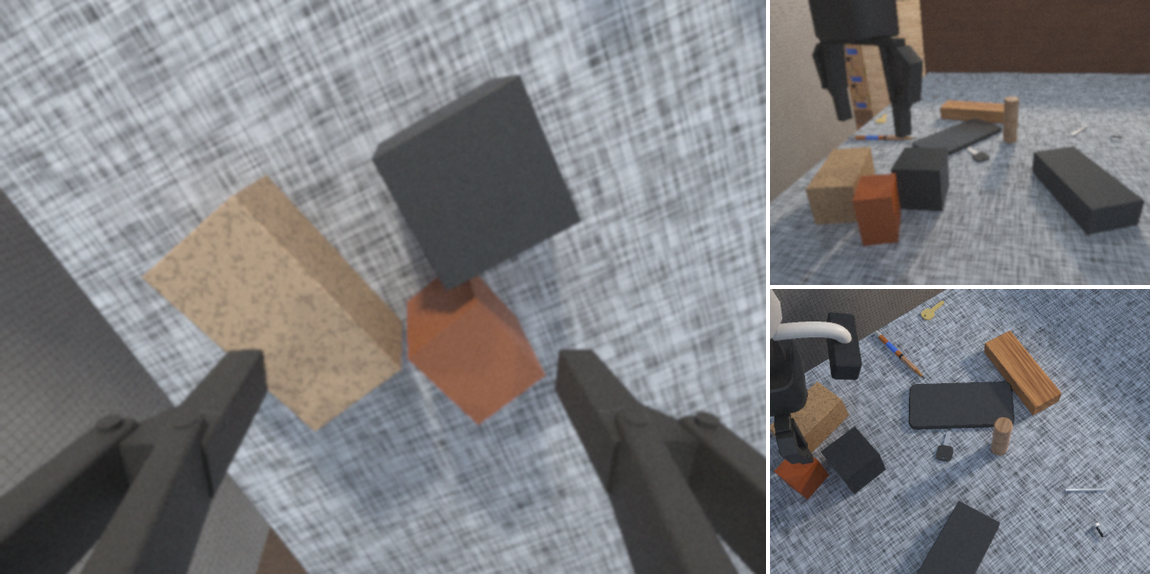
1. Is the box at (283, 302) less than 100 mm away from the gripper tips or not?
yes
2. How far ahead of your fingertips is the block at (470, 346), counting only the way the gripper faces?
around 49 mm
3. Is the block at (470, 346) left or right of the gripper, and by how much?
right: 23 mm
